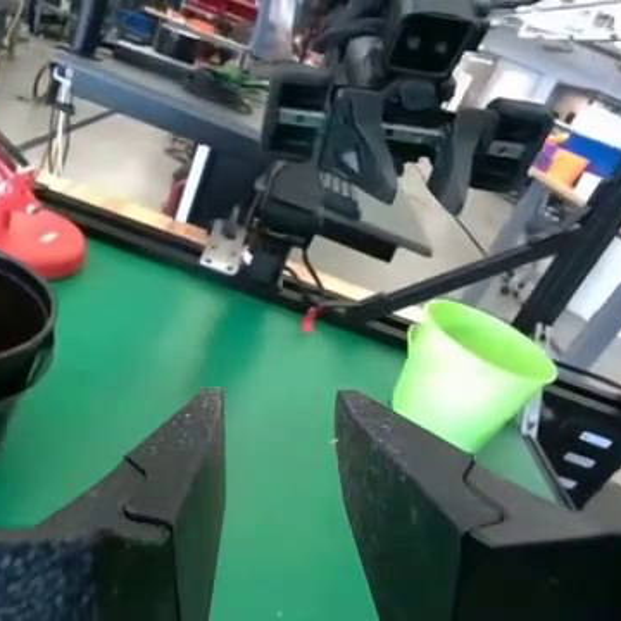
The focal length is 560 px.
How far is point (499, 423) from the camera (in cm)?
57.3
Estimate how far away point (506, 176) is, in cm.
38.8
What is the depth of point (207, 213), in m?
1.089
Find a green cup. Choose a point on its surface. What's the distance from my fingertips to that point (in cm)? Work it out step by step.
Where the fingertips would meet: at (284, 414), depth ≈ 11.0 cm
Green cup: at (478, 370), depth ≈ 53.0 cm
Ahead = object depth - fingertip depth = 53.0 - 11.0 = 42.0 cm
Right of the fingertips ≈ 22.4 cm
Down from the fingertips ≈ 3.2 cm
Total distance = √(ahead² + right² + down²) = √(42.0² + 22.4² + 3.2²) = 47.7 cm
